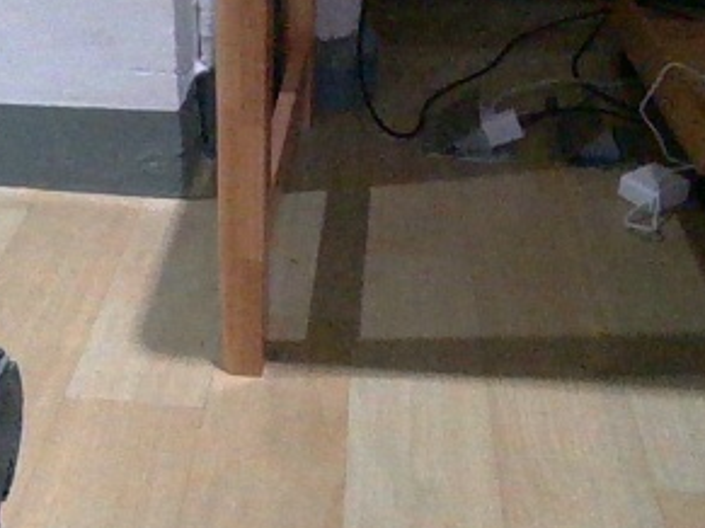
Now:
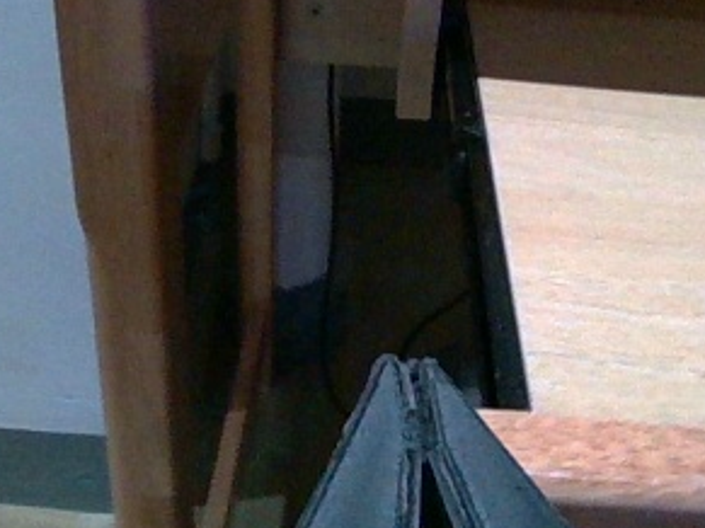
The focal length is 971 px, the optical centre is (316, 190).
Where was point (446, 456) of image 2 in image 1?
on the gripper
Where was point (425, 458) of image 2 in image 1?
on the gripper
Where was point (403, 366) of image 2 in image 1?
on the gripper
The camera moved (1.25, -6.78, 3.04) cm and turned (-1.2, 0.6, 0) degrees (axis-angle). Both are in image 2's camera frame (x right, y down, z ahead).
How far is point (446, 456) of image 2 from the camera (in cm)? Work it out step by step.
Match in image 1: it moves with the camera, so can't triangulate
Depth by eye ≈ 8.2 cm
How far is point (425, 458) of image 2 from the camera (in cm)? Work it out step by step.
Match in image 1: it moves with the camera, so can't triangulate
Depth by eye ≈ 8.2 cm
